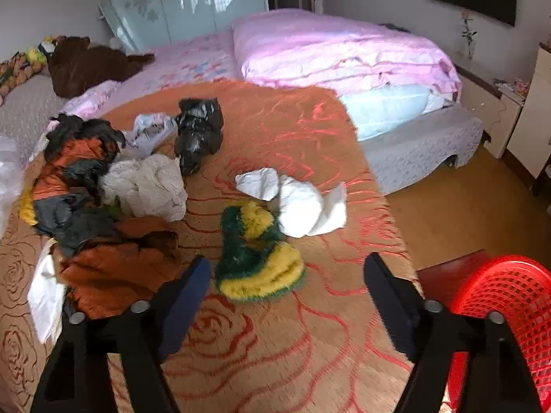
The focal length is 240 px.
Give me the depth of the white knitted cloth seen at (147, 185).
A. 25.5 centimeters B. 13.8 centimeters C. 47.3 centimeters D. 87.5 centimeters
B
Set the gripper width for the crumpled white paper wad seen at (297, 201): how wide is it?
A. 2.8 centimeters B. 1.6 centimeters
A
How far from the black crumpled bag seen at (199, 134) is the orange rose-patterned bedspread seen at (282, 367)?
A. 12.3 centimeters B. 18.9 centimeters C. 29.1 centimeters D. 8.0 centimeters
B
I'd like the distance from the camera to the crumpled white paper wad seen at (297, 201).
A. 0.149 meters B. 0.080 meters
A
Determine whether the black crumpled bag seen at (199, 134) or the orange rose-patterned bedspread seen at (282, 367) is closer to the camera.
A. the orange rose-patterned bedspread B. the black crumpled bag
A
